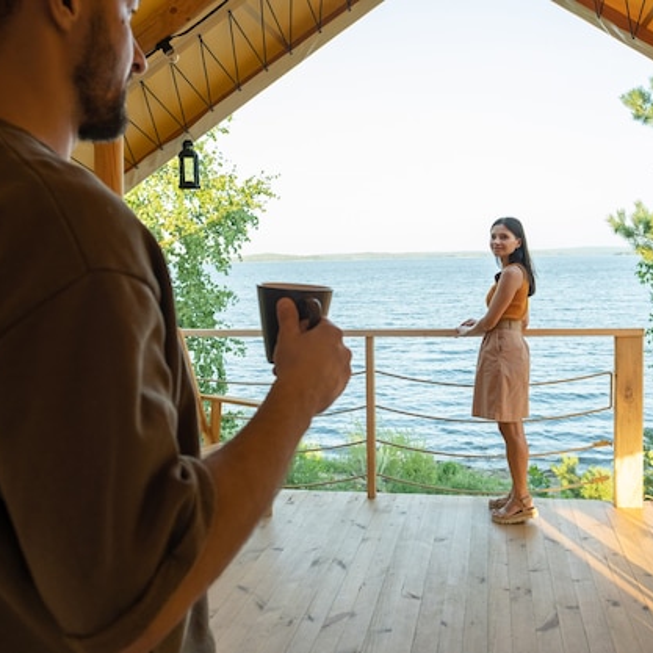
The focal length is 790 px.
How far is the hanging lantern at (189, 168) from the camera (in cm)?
343.6
